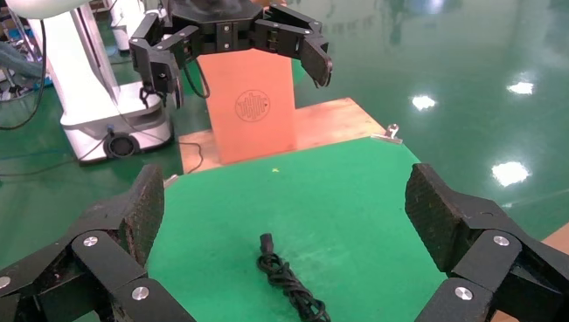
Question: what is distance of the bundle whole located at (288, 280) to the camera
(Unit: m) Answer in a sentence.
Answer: The photo places the bundle whole located at (288, 280) at a depth of 0.53m.

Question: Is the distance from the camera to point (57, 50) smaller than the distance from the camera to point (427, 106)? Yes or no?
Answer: Yes.

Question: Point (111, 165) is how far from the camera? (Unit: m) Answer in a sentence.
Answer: In camera coordinates, point (111, 165) has a depth of 1.78m.

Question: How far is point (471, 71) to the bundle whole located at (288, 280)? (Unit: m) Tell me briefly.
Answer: Straight-line distance, point (471, 71) to the bundle whole located at (288, 280): 1.87m.

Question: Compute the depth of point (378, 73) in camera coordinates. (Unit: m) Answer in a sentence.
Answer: The distance between the camera and point (378, 73) comes out to 2.09m.

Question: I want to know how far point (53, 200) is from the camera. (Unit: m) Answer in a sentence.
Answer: The distance between the lens and point (53, 200) is 1.58m.

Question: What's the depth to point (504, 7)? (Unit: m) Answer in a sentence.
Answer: The estimated depth of point (504, 7) from the camera is 2.65m.

